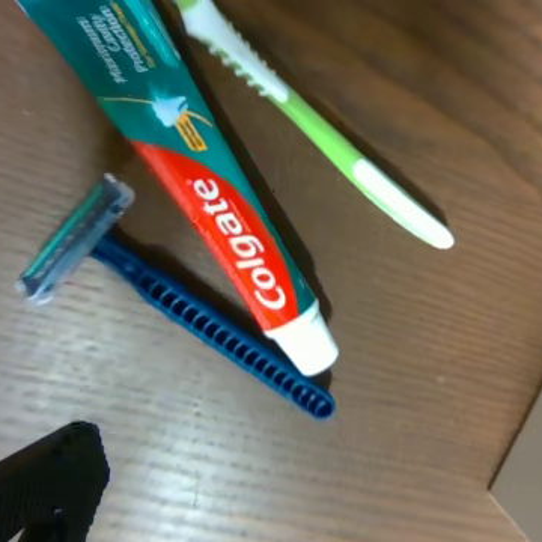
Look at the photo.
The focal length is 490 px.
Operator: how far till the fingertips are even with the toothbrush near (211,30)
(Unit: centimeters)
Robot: 8.9 centimeters.
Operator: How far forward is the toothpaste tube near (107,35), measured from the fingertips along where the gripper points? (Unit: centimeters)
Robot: Roughly 7.9 centimeters.
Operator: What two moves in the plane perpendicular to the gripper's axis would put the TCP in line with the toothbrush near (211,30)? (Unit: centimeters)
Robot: The in-plane displacement from the gripper axis to the toothbrush near (211,30) amounts to 3.3 centimeters to the left and 7.3 centimeters up.
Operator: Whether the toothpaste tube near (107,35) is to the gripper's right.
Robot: nope
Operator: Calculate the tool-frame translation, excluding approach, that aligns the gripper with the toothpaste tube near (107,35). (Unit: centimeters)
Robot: Go 5.9 centimeters to the left and 7.2 centimeters up.
